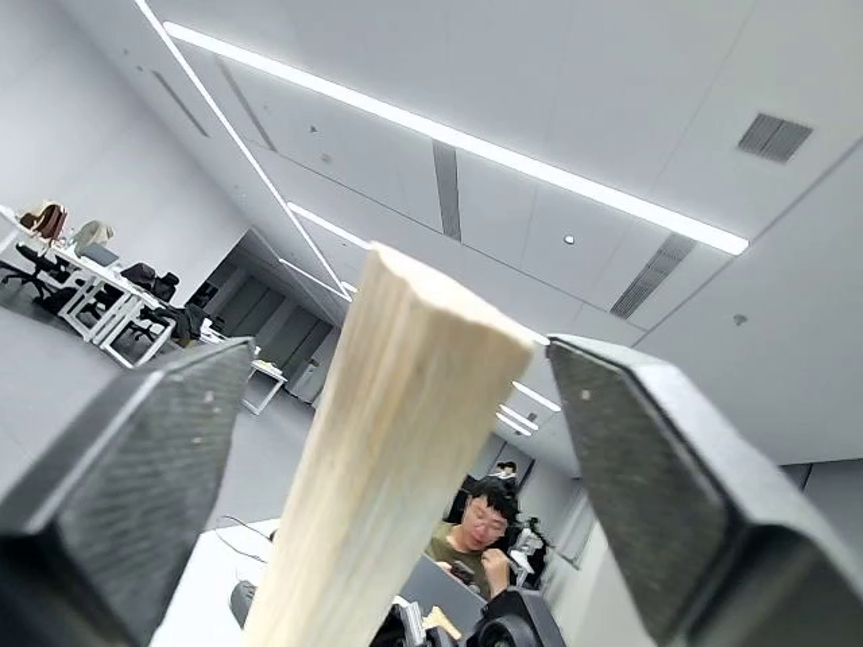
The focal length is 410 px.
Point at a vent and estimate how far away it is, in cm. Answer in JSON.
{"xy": [774, 138], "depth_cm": 155.6}
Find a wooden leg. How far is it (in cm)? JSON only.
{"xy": [426, 363], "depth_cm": 8.7}
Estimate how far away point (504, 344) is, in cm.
9.1
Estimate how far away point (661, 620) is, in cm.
7.0
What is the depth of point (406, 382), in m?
0.09
